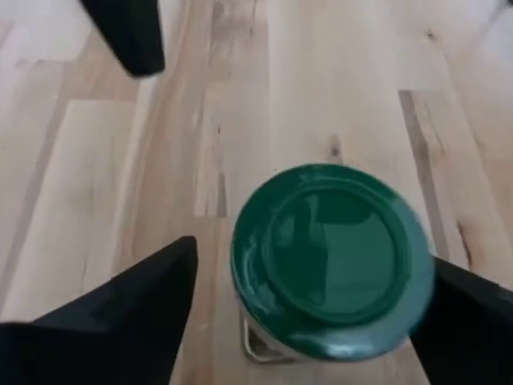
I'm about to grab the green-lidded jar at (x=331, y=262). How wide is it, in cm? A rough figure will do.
About 4 centimetres, judging by the image.
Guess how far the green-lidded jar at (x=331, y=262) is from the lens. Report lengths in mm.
Approximately 73 millimetres.
